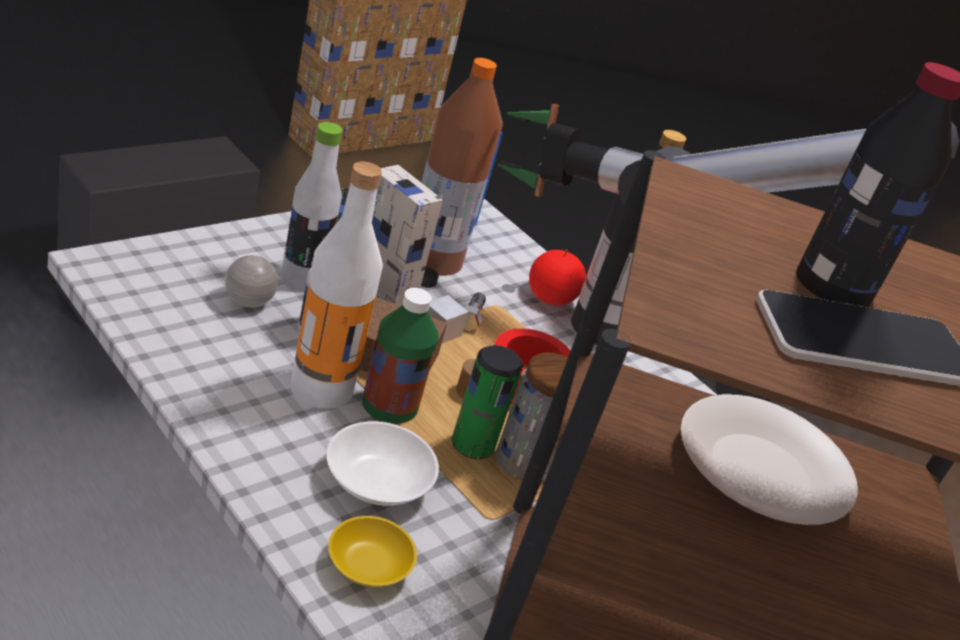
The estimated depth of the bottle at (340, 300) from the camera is 1161 millimetres.
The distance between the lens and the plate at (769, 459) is 991 millimetres.
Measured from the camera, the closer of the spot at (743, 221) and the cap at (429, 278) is the spot at (743, 221).
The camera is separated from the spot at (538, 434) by 1183 millimetres.
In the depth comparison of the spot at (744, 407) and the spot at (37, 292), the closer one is the spot at (744, 407).
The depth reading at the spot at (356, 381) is 1305 millimetres.
